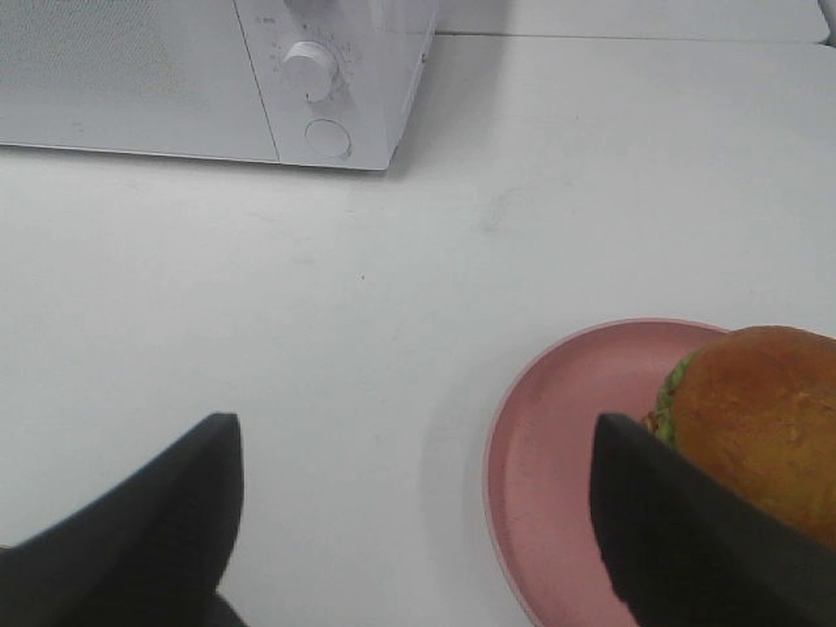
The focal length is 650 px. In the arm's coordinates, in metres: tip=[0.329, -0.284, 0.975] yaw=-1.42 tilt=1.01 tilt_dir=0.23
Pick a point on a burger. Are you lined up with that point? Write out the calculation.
Burger: pixel (747, 404)
Spot straight below the gripper: below the picture
Error right in the picture ≈ 0.123 m
Error up in the picture ≈ 0.077 m
Picture right, in the arm's axes = (cos(yaw), sin(yaw)) = (cos(-1.42), sin(-1.42)) = (0.150, -0.989)
Picture up, in the arm's axes = (-sin(yaw), cos(yaw)) = (0.989, 0.150)
Move = error right × picture right + error up × picture up = 0.123 × (0.150, -0.989) + 0.077 × (0.989, 0.150) = (0.095, -0.110) m
New position = tip + move = (0.329, -0.284) + (0.095, -0.110) = (0.424, -0.394) m
Length of the move = √(0.095² + (-0.110)²) = 0.145 m
Lined up (within 0.02 m)? 0.145 ≥ 0.02, so no
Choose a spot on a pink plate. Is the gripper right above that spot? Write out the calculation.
Pink plate: pixel (610, 366)
Spot straight below the gripper: below the picture
Error right in the picture ≈ 0.091 m
Error up in the picture ≈ 0.147 m
Picture right, in the arm's axes = (cos(yaw), sin(yaw)) = (cos(-1.42), sin(-1.42)) = (0.150, -0.989)
Picture up, in the arm's axes = (-sin(yaw), cos(yaw)) = (0.989, 0.150)
Move = error right × picture right + error up × picture up = 0.091 × (0.150, -0.989) + 0.147 × (0.989, 0.150) = (0.159, -0.068) m
New position = tip + move = (0.329, -0.284) + (0.159, -0.068) = (0.488, -0.352) m
Length of the move = √(0.159² + (-0.068)²) = 0.173 m
Lined up (within 0.02 m)? 0.173 ≥ 0.02, so no
